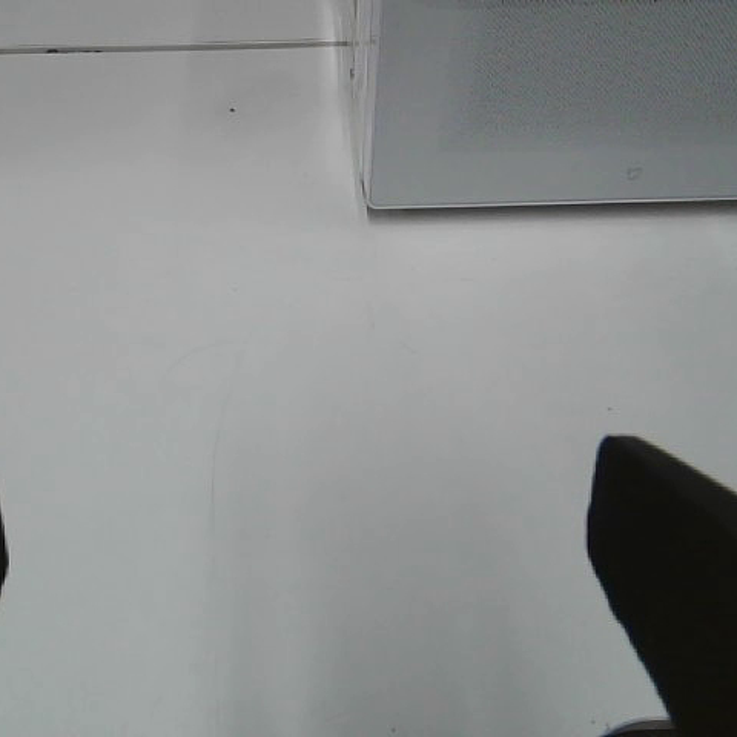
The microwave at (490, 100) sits 46cm from the camera.
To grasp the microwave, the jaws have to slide right.
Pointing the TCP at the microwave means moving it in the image up.
